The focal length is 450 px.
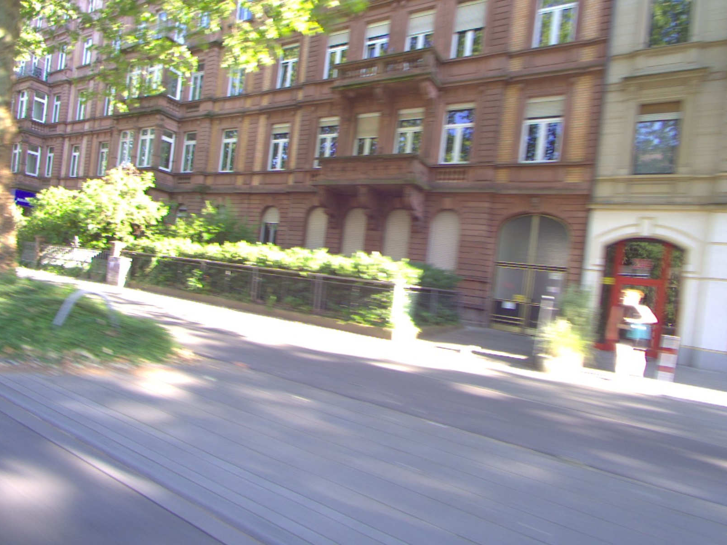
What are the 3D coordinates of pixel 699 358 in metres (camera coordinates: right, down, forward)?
(9.11, 2.26, 12.26)

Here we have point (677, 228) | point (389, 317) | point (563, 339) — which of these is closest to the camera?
point (563, 339)

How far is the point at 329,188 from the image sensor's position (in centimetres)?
1779

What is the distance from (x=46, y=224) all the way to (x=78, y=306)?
16874mm

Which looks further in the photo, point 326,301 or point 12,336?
point 326,301

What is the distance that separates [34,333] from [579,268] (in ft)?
45.5

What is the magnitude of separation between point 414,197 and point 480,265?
10.6ft

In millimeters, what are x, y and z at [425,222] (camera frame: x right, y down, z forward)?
(2289, -1755, 16613)

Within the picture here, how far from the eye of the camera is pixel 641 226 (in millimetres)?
13350

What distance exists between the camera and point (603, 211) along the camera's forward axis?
13879 mm

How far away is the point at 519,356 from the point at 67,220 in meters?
18.8

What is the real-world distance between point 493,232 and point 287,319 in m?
7.82

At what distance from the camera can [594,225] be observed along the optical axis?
14006 millimetres

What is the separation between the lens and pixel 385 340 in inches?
411

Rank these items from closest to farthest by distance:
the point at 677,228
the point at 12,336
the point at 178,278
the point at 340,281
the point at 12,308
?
the point at 12,336
the point at 12,308
the point at 340,281
the point at 677,228
the point at 178,278

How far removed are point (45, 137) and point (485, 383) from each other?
3675 cm

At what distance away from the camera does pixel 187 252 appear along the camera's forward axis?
14927mm

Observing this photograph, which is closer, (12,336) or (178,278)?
(12,336)

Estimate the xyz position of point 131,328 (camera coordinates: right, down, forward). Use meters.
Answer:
(-3.27, 0.76, 6.26)

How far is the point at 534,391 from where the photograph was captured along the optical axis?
22.8 ft

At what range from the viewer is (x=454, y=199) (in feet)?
53.1

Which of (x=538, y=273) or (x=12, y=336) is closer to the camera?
(x=12, y=336)

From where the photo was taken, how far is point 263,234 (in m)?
21.4
